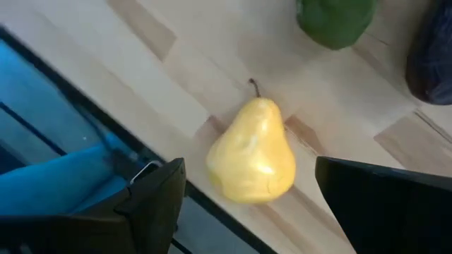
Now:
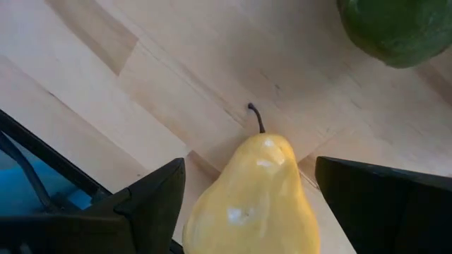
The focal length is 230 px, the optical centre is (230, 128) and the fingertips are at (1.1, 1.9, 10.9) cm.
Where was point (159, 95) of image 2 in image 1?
[190, 76]
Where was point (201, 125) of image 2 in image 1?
[218, 96]
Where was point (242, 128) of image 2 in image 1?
[245, 96]
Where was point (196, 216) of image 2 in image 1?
[211, 157]
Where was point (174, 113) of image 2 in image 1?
[200, 89]
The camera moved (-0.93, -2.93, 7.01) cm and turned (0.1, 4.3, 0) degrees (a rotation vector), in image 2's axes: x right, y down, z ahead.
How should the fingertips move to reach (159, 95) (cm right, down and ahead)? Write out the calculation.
In image 1: (190, 76)
Lens distortion: small, but there's too little parallax to triangulate reliably
Depth ~ 15.1 cm
Right of the camera = (x - centre x) * depth / focal length = (159 - 230) * 15.1 / 230 = -4.7 cm
Down from the camera = (y - centre y) * depth / focal length = (95 - 128) * 15.1 / 230 = -2.2 cm
From the fingertips = (right, down, depth) - fingertips = (-4.7, -2.2, 15.1) - (1.1, 1.9, 10.9) = (-5.8, -4.1, 4.2) cm
Between the fingers? no
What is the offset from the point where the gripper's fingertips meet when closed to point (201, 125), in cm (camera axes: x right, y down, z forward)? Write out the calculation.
In image 1: (218, 96)
Lens distortion: small
With the camera's turn undone = (218, 96) rotated by (-0.1, -4.3, 0) degrees = (201, 96)
Parallax in y = 96 - 125 = -29 px
Pixels from centre = 96 - 128 = -32 px
Depth = (focal length * move down - pixels from centre * move ahead) / parallax = (230 * (-2.93) - (-32) * 7.01) / (-29) = (-673.9 - (-224.32)) / (-29) = -449.58 / (-29) = 15.5 cm
Right of the camera = (x - centre x) * depth / focal length = (201 - 230) * 15.5 / 230 = -2.0 cm
Down from the camera = (y - centre y) * depth / focal length = (125 - 128) * 15.5 / 230 = -0.2 cm
From the fingertips = (right, down, depth) - fingertips = (-2.0, -0.2, 15.5) - (1.1, 1.9, 10.9) = (-3.1, -2.1, 4.6) cm
Between the fingers? no
